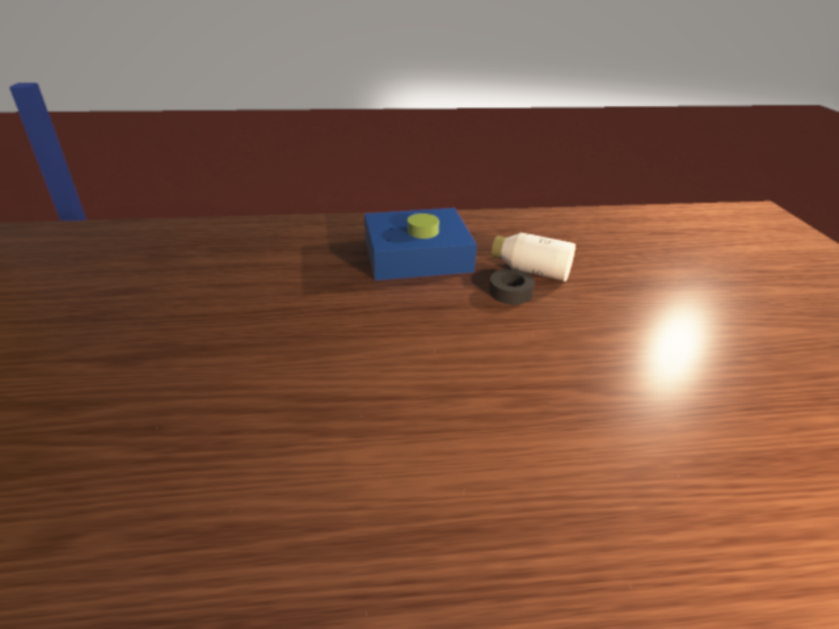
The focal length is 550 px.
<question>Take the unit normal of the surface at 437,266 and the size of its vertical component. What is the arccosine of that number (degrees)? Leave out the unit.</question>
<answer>90</answer>
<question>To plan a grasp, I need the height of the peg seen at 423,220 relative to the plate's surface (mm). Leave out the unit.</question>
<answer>17</answer>
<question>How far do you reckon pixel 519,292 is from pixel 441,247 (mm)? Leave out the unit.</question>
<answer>121</answer>
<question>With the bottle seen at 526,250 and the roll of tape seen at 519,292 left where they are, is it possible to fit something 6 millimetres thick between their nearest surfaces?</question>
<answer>yes</answer>
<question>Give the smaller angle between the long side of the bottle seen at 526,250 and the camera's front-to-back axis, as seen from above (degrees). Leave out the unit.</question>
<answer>66</answer>
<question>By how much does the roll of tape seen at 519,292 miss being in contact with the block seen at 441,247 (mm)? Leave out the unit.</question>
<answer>39</answer>
